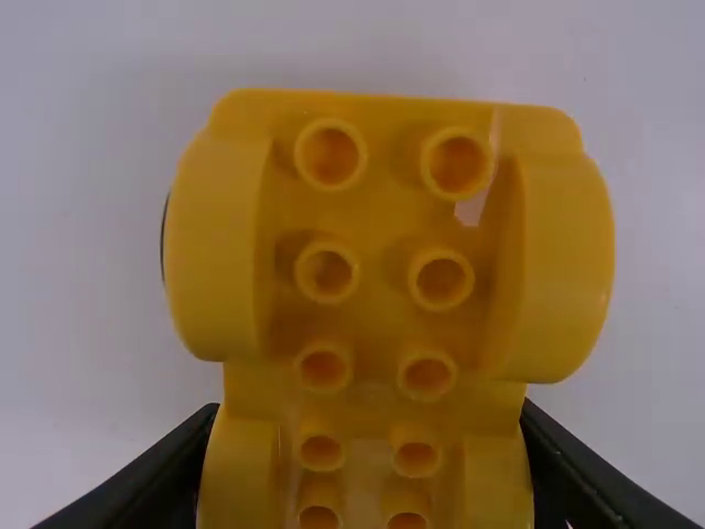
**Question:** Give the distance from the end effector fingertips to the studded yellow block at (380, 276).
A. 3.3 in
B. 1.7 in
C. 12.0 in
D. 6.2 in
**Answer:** B. 1.7 in

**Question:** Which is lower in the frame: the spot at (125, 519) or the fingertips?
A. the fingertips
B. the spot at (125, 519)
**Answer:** B. the spot at (125, 519)

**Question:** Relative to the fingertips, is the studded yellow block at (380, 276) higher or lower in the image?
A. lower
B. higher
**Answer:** B. higher

